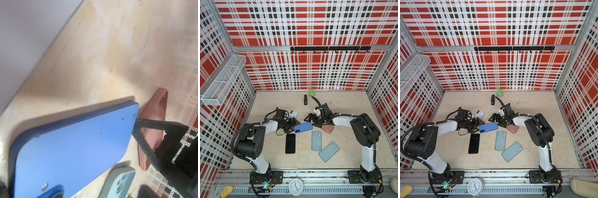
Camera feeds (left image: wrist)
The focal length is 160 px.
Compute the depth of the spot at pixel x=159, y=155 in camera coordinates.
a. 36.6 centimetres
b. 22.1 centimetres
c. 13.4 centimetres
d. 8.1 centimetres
b.
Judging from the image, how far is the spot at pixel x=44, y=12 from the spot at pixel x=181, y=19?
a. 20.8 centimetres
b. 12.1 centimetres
a.
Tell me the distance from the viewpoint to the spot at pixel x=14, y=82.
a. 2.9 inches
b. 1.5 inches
a.
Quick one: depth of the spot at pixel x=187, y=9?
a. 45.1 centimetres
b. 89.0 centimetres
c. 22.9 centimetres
c.
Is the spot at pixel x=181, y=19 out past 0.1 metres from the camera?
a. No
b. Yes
b.
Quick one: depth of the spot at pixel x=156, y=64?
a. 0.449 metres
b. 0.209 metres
b.
